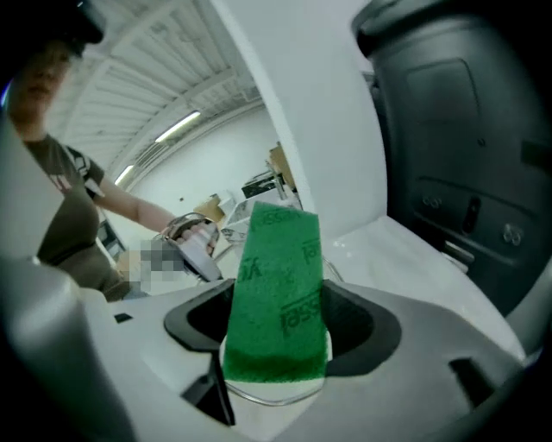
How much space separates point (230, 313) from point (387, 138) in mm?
535

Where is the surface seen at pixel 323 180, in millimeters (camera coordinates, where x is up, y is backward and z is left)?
(89, -302, -113)

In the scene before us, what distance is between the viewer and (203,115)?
270.6cm

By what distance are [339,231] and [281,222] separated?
0.31 meters

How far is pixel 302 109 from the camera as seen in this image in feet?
0.76

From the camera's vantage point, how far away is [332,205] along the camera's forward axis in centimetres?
33.0

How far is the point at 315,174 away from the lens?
295 mm

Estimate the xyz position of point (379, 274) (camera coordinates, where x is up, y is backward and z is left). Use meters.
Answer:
(-0.132, -0.240, -0.233)

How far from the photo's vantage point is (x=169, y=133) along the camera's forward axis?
2.10m

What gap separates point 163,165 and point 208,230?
5.07 m

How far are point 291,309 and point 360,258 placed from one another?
0.27 meters

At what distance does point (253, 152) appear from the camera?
3405mm

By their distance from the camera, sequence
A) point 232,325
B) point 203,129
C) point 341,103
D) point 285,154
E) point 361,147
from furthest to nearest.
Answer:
point 203,129
point 285,154
point 361,147
point 341,103
point 232,325

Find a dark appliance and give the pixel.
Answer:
[466,156]

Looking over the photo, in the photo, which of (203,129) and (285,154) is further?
(203,129)

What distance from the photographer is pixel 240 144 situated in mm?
3333

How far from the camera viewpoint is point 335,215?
1.126ft

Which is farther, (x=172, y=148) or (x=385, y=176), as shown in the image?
(x=172, y=148)
